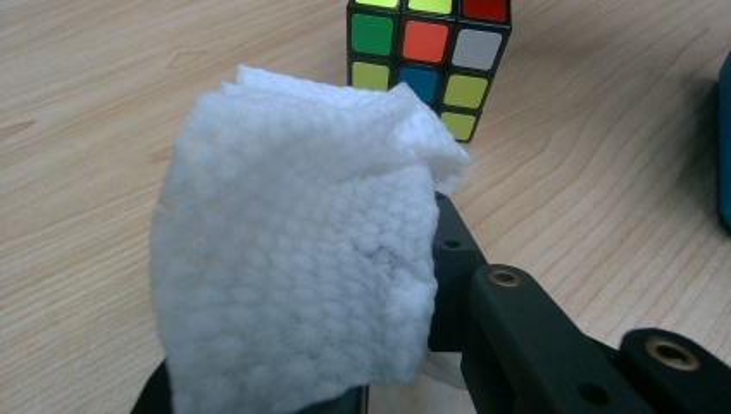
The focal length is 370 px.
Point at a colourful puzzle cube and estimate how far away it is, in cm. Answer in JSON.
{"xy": [428, 43], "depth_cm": 12.3}
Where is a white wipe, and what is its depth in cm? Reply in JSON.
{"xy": [312, 163], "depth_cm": 7.0}
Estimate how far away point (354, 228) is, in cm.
7.1
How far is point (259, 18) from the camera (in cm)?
21.8
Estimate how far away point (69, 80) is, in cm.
18.4
